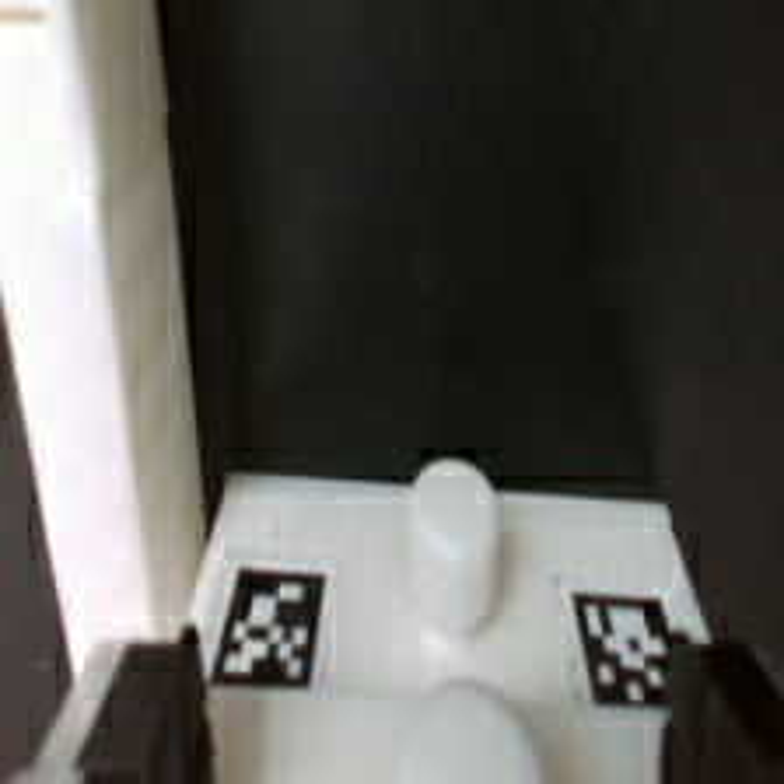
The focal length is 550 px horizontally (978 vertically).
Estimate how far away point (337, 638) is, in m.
0.101
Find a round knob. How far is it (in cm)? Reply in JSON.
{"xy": [456, 530], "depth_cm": 11.0}
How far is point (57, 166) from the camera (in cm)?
9.2
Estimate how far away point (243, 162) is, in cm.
12.1
